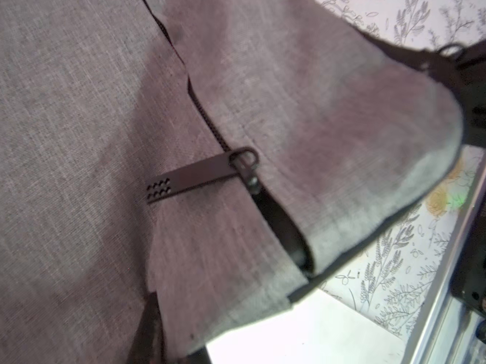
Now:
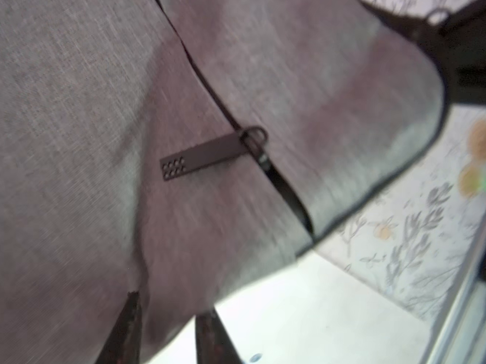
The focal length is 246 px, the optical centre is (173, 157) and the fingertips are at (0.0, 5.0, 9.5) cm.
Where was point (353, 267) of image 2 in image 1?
[328, 284]
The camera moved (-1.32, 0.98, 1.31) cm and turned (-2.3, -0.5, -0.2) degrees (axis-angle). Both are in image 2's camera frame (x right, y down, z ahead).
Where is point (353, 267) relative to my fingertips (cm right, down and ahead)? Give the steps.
Same point in image 1: (328, 284)
Lens distortion: small
Without the rotation = (328, 284) rotated by (2.3, 0.5, 0.2) degrees = (328, 273)
Shift in x = 328 - 353 = -25 px
Pixels from centre = 328 - 173 = 155 px
Depth = (focal length * move right - pixels from centre * move ahead) / shift = (246 * (-1.32) - 155 * 1.31) / (-25) = (-324.72 - 203.05) / (-25) = -527.77 / (-25) = 21.1 cm
Right of the camera ~ 15.5 cm
Down from the camera ~ 8.9 cm
From the fingertips = (right, down, depth) - fingertips = (15.5, 8.9, 21.1) - (0.0, 5.0, 9.5) = (15.5, 3.9, 11.6) cm
Would the fingertips close on that exact spot? no
